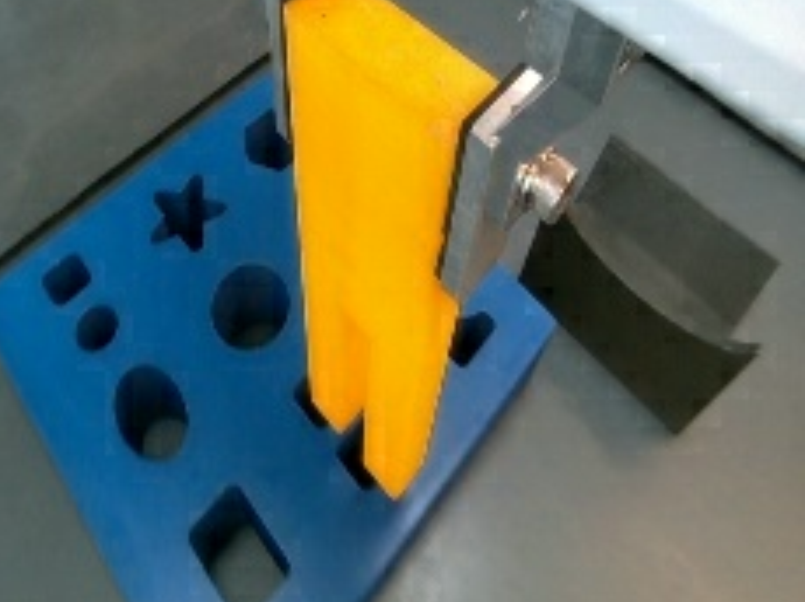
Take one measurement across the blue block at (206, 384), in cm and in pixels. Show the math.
Real size ≈ 23.5 cm
Opposite edges: (39, 249), (403, 544)
Size in the image = √((403 − 39)² + (544 − 249)²) = 469 px
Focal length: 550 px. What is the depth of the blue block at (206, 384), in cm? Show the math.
Depth = focal length × real size ÷ size in the image = 550 × 23.5 ÷ 469 = 27.6 cm
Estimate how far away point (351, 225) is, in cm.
15.3
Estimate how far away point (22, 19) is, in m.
0.358
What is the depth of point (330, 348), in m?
0.204
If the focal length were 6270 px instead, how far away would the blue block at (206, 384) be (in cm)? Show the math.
Depth = focal length × real size ÷ size in the image = 6270 × 23.5 ÷ 469 = 314.2 cm
